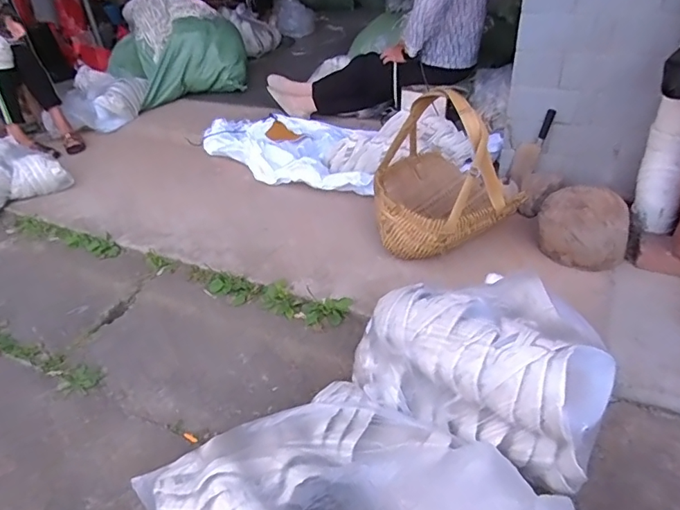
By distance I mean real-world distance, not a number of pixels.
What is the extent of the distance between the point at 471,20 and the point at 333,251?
107.6 cm

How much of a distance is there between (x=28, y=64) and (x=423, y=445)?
2371 mm

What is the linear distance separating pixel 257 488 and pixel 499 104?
1.655 meters

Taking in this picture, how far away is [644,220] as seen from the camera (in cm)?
140.3

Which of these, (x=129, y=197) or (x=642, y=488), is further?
(x=129, y=197)

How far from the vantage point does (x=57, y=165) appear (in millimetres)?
1937

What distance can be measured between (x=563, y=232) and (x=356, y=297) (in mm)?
583

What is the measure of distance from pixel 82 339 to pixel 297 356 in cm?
62.2

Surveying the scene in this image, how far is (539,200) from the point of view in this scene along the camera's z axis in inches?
59.84

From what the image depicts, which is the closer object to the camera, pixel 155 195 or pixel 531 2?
pixel 531 2

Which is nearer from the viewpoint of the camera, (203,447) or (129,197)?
(203,447)

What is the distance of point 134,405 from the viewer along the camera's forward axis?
113.4 centimetres

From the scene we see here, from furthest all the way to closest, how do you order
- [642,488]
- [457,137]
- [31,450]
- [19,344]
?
1. [457,137]
2. [19,344]
3. [31,450]
4. [642,488]

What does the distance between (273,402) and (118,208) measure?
1142mm

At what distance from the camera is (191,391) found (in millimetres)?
1154

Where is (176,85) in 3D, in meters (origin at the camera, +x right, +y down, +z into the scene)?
(-0.912, -0.946, 2.664)

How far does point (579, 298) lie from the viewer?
1.240m

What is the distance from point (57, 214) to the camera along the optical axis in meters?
1.846

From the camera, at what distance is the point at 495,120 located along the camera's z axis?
1966 millimetres

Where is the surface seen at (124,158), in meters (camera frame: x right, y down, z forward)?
(-1.016, -0.456, 2.251)

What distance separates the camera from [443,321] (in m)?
0.914

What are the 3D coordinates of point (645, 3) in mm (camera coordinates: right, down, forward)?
(803, -660, 1252)

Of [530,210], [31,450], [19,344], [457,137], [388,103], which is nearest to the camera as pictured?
[31,450]
